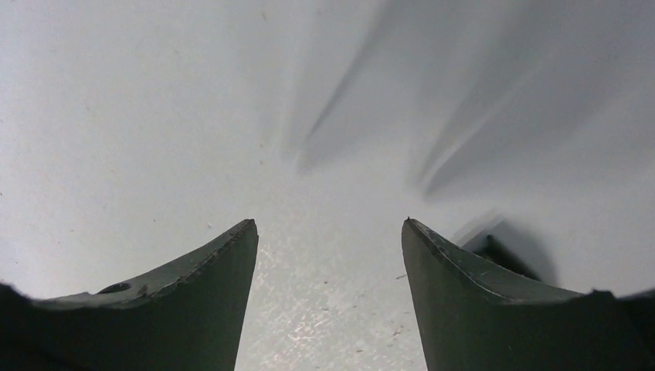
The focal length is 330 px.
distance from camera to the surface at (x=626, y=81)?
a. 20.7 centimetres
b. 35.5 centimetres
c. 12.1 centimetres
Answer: c
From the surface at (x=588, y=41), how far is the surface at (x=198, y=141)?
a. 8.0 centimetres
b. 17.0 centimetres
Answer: b
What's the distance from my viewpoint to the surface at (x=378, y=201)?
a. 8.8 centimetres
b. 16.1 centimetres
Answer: b
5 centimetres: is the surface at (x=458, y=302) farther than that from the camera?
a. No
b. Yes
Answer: b
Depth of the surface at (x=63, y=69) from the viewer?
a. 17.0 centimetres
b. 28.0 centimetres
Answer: a
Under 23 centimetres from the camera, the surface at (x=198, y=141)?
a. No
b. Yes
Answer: b
